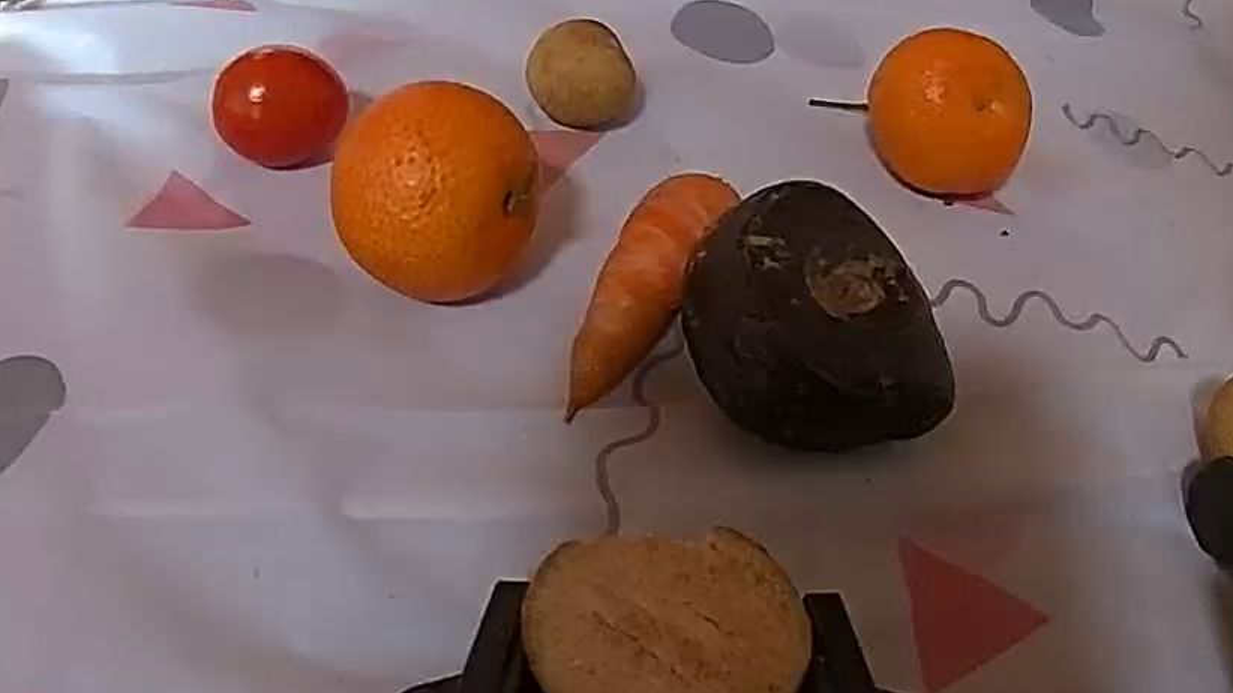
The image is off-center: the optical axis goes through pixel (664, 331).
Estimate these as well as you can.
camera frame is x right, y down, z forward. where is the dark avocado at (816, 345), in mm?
(24, -4, 140)
